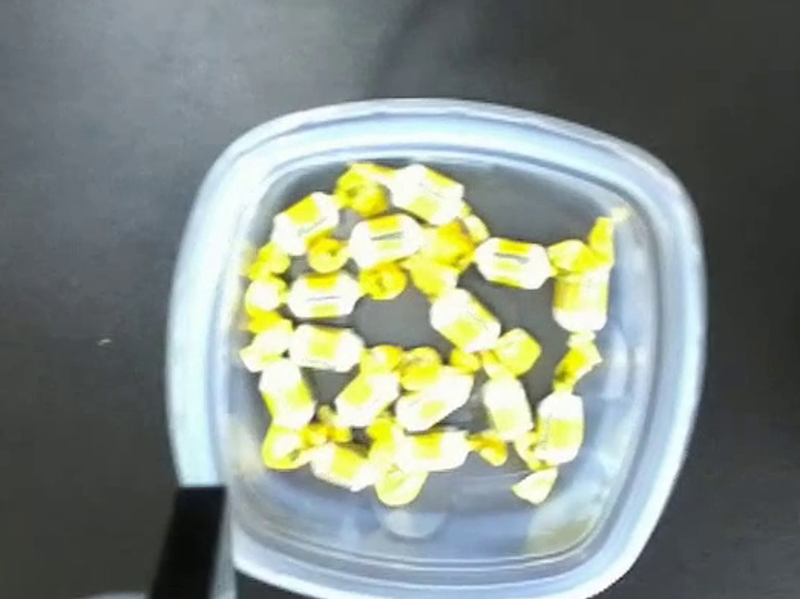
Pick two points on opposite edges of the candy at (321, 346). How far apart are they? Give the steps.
Physical size ~ 2.8 cm
Opposite edges: (290, 342), (363, 353)
Size in the image = sqrt((363 - 290)**2 + (353 - 342)**2) = 74 px
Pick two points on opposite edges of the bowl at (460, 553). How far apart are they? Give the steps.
Physical size ~ 19.6 cm
Opposite edges: (169, 333), (699, 381)
Size in the image = sqrt((699 - 169)**2 + (381 - 333)**2) = 532 px
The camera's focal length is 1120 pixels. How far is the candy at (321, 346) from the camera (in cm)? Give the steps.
Depth = focal length * physical size / size in the image = 1120 * 2.8 / 74 = 42.4 cm
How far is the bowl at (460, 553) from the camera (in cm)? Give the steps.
Depth = focal length * physical size / size in the image = 1120 * 19.6 / 532 = 41.3 cm
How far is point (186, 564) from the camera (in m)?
0.133
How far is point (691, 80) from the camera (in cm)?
39.9
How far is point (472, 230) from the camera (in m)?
0.410
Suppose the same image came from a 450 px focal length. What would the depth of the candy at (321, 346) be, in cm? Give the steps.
Depth = focal length * physical size / size in the image = 450 * 2.8 / 74 = 17.0 cm
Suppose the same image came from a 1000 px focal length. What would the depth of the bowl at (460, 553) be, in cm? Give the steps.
Depth = focal length * physical size / size in the image = 1000 * 19.6 / 532 = 36.8 cm
